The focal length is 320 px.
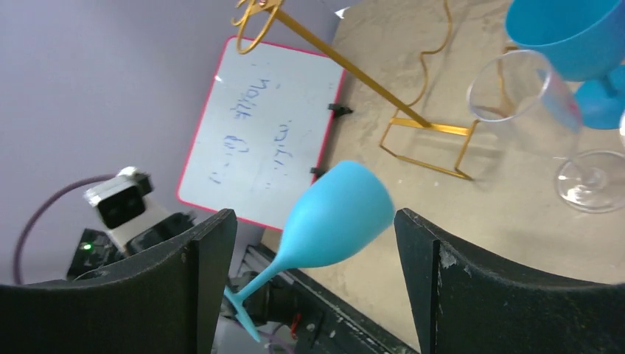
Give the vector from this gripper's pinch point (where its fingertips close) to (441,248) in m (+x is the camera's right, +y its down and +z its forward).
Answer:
(0.038, 0.005, -0.054)

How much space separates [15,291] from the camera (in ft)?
0.139

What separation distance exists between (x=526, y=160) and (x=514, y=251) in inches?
4.43

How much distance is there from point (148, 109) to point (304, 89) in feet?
1.190

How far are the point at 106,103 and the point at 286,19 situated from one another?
56.8 cm

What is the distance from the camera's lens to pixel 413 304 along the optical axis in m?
0.123

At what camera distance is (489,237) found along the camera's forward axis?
0.397 m

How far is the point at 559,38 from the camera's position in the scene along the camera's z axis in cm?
29.6

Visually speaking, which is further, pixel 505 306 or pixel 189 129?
pixel 189 129

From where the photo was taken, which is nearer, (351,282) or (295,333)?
(351,282)

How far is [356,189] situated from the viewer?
29.2 cm

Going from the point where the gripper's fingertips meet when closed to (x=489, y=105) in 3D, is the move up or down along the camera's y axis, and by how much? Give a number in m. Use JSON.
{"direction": "up", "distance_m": 0.072}

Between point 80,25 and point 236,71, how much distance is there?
1.044ft

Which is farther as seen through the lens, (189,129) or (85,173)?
(189,129)

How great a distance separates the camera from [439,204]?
46.8 cm

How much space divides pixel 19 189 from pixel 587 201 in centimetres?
92.1

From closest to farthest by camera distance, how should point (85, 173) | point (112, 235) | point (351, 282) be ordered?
point (112, 235), point (351, 282), point (85, 173)

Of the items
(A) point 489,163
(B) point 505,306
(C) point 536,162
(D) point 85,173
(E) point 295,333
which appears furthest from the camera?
(D) point 85,173

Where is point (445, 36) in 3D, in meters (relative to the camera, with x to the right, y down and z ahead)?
(0.225, -0.258, 0.563)

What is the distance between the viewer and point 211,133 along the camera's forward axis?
733mm

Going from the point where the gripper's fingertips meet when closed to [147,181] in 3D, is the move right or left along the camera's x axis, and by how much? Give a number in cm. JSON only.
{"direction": "left", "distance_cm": 17.5}

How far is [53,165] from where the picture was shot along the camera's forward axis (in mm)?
650

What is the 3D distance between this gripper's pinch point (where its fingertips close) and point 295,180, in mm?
561

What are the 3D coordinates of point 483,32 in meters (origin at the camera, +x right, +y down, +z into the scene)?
(0.262, -0.238, 0.501)

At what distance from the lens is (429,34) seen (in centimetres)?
59.8

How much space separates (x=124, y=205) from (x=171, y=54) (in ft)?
1.836

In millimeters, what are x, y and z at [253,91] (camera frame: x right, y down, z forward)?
(-151, -209, 740)
